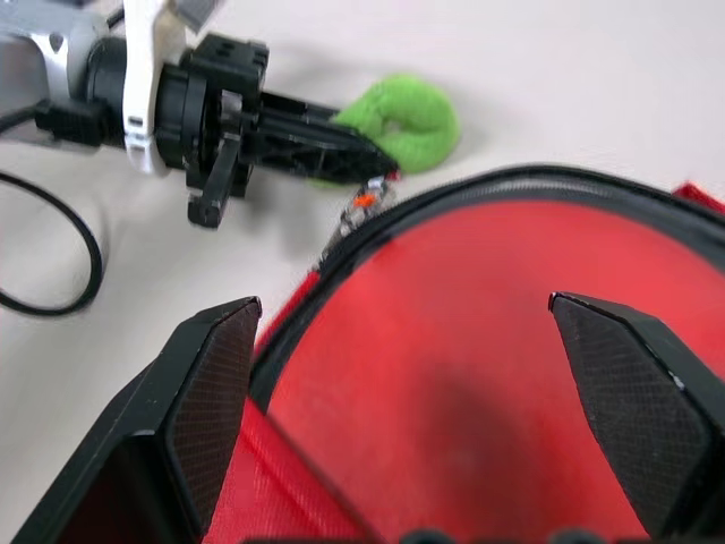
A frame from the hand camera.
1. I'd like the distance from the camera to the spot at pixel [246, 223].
about 23.5 cm
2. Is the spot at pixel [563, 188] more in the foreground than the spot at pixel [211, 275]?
yes
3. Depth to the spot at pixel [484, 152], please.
about 22.8 cm
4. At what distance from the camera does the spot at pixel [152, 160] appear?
about 20.3 cm
